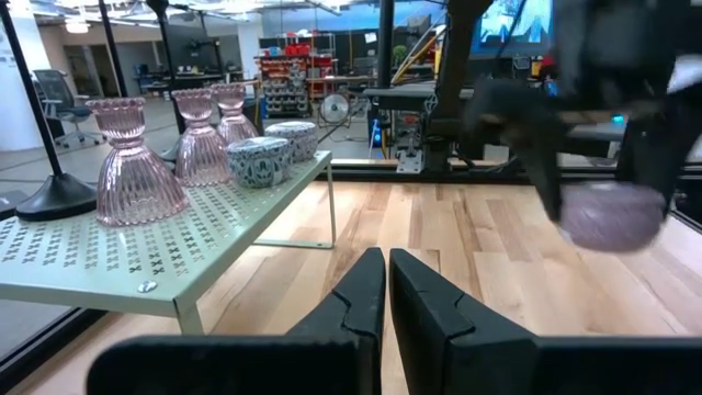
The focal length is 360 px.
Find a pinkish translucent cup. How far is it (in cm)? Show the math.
Location: (143, 198)
Endpoints: (132, 99), (144, 222)
Apparent size = √((144 - 132)² + (222 - 99)²) = 124 px
Real size ≈ 9.7 cm
Distance from the camera = focal length × real size / apparent size = 360 × 9.7 / 124 = 28.2 cm
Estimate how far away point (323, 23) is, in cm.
376.3
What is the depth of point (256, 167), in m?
0.345
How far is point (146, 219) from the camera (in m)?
0.279
